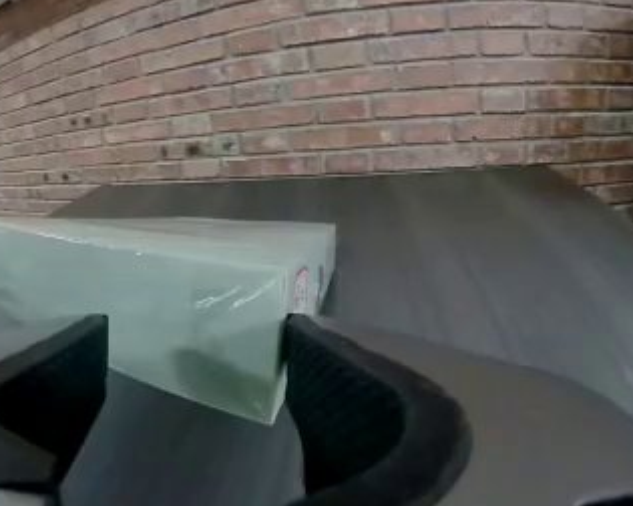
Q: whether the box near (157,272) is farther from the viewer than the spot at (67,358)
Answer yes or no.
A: yes
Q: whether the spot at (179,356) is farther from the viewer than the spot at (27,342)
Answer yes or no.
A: yes
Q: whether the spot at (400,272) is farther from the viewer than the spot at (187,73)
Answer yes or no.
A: no
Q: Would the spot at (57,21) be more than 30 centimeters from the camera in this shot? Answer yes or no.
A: yes
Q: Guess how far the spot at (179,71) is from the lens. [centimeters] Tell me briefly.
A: 57.9 centimeters or so.
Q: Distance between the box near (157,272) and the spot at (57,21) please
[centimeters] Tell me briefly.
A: Approximately 98.2 centimeters.
